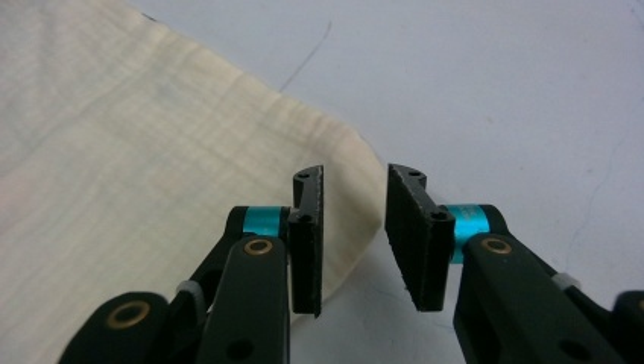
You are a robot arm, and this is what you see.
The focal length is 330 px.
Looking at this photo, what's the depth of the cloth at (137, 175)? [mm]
142
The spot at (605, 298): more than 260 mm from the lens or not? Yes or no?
no
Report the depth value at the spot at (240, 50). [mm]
165
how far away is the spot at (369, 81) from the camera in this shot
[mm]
149
